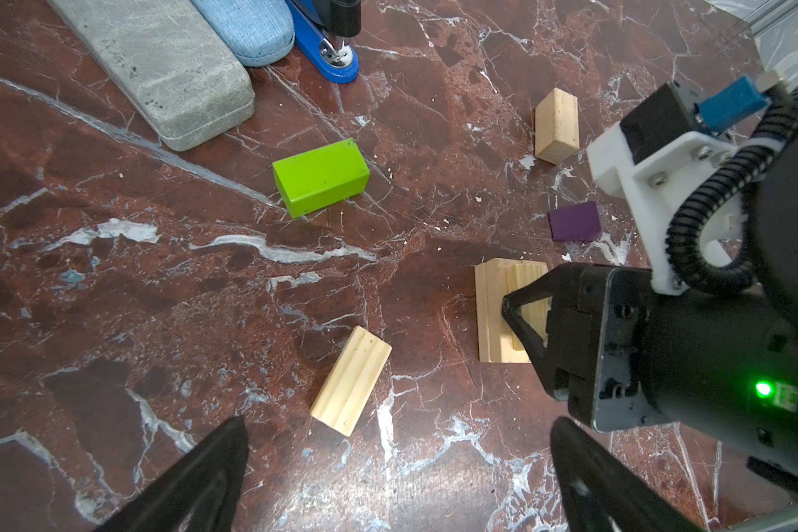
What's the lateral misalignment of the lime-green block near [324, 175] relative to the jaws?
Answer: left 5.1 cm
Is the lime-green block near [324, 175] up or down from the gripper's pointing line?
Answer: up
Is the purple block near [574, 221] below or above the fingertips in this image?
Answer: above
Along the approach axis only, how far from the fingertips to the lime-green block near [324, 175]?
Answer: ~15.3 cm
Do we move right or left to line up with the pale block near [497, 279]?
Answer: right
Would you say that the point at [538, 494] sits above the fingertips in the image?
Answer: no
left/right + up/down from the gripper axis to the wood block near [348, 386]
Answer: left 3.3 cm and down 6.8 cm
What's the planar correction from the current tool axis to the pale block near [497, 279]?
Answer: right 7.8 cm and down 2.6 cm
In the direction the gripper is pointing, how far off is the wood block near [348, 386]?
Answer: ~8.3 cm
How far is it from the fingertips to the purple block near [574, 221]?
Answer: ~27.7 cm
